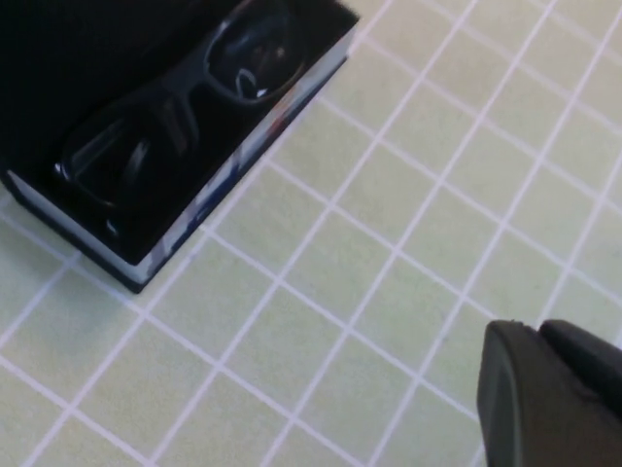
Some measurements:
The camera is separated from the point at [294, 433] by 9.8 inches.
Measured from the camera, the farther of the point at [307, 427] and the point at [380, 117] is the point at [380, 117].
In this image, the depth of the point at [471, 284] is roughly 11.1 inches.
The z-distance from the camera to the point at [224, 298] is 10.3 inches.
